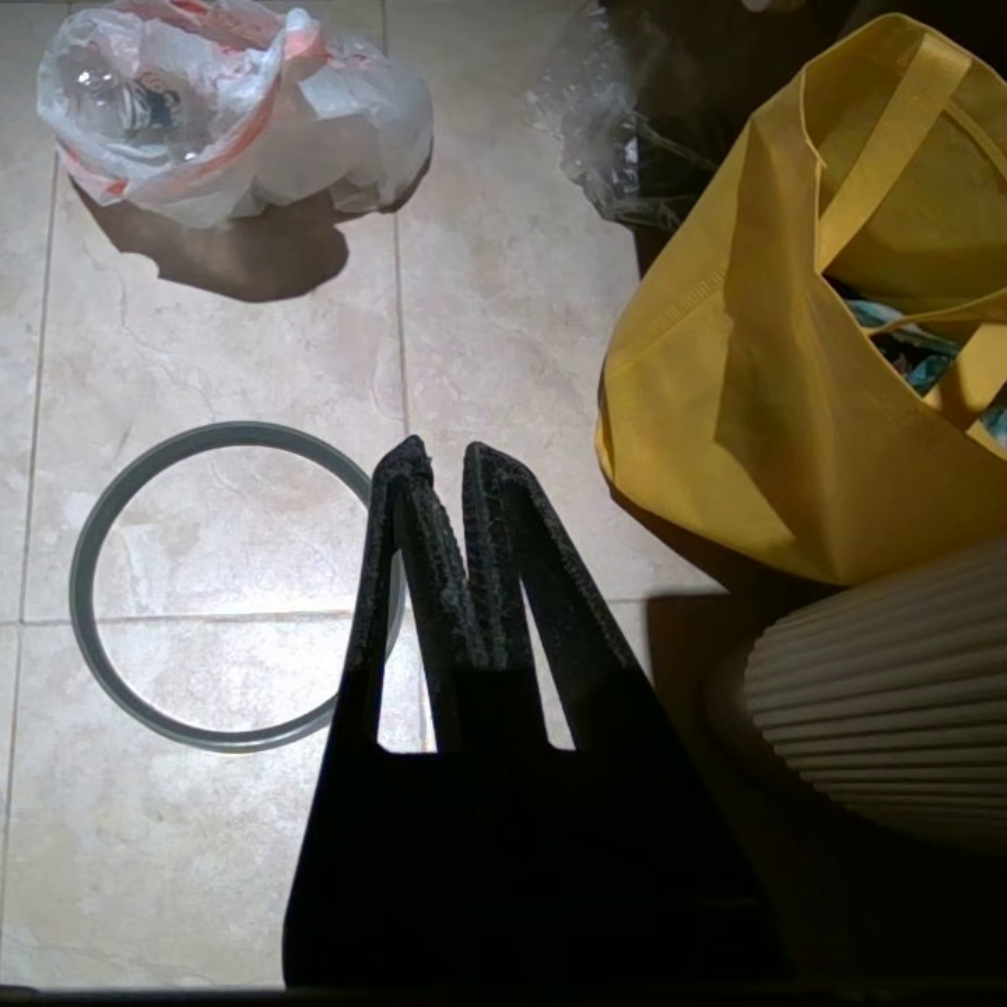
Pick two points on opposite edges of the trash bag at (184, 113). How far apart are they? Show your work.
Real size ≈ 32.9 cm
Edge pixels: (39, 113), (431, 113)
Size in the image = 431 − 39 = 392 px
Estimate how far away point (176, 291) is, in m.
0.776
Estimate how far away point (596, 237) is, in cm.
81.2
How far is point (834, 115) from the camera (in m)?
0.471
